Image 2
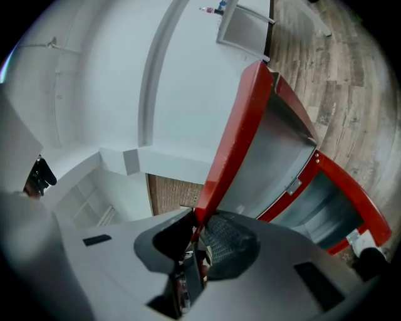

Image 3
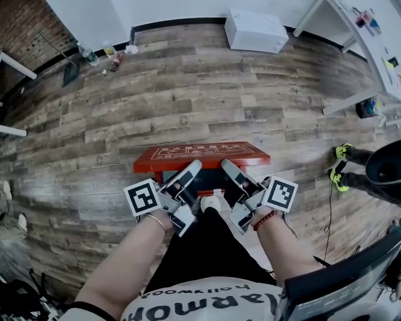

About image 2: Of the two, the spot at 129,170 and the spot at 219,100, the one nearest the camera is the spot at 219,100.
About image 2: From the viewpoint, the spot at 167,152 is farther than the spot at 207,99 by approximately 21 centimeters.
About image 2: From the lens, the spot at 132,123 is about 103 centimeters away.
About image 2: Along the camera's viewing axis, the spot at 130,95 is 86 centimeters out.
